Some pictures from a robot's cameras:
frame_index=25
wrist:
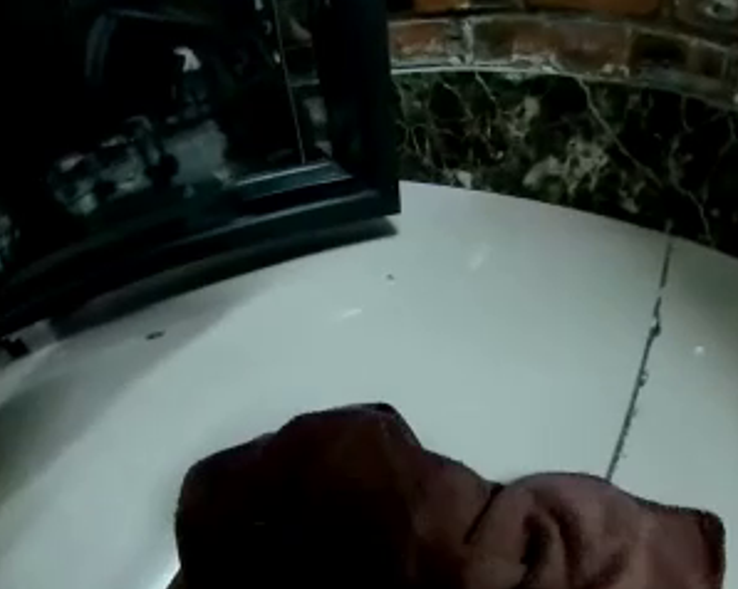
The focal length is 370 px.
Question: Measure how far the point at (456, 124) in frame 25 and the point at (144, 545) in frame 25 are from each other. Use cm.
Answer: 41.8 cm

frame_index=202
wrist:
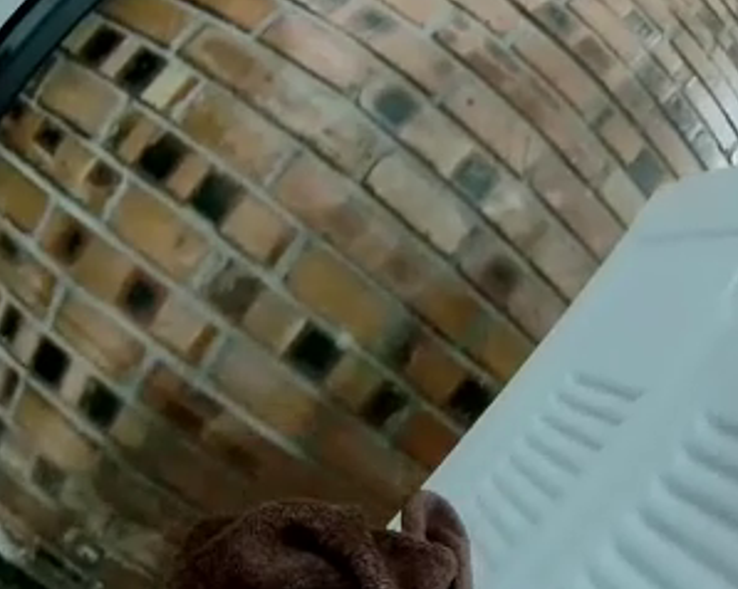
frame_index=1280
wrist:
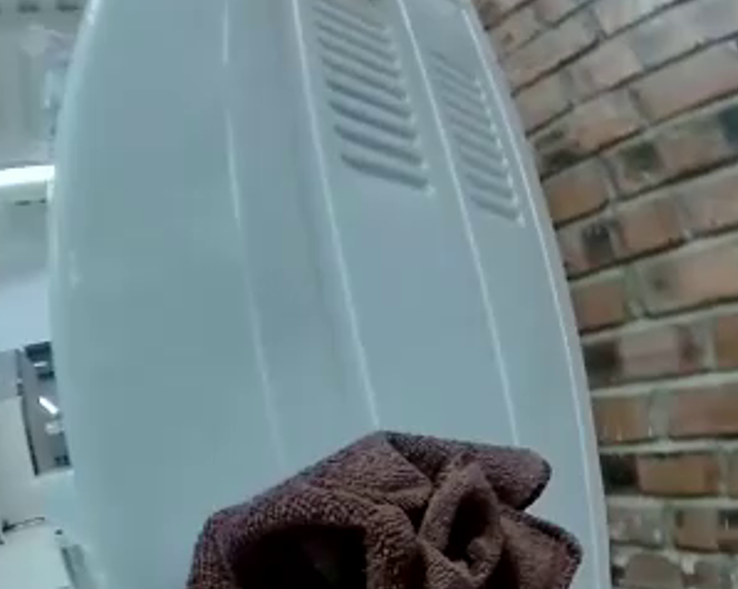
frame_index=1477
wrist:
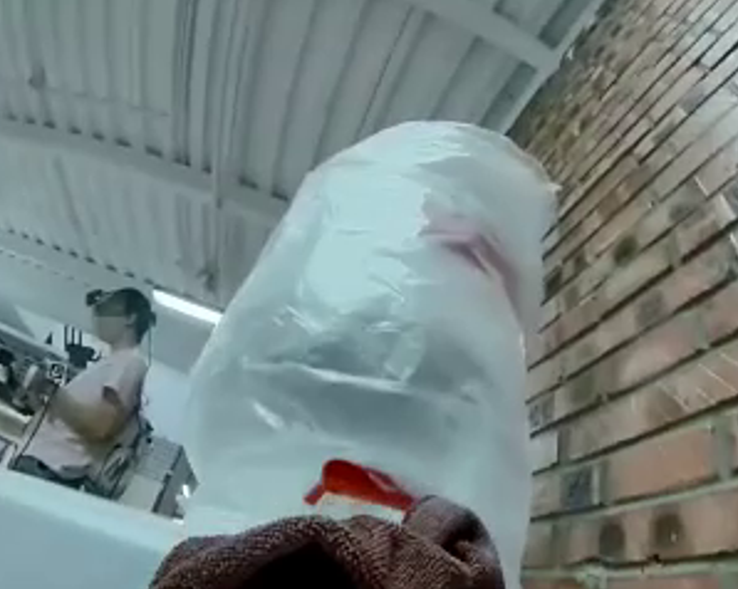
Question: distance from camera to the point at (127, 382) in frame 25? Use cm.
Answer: 21.5 cm

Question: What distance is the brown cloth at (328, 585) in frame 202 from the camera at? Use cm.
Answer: 7.9 cm

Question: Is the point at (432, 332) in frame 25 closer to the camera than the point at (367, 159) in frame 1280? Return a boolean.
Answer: false

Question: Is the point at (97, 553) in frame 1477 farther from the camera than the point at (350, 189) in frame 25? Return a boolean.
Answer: false

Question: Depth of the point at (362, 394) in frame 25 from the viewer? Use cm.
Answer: 16.9 cm

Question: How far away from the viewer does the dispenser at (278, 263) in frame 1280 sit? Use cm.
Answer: 11.8 cm

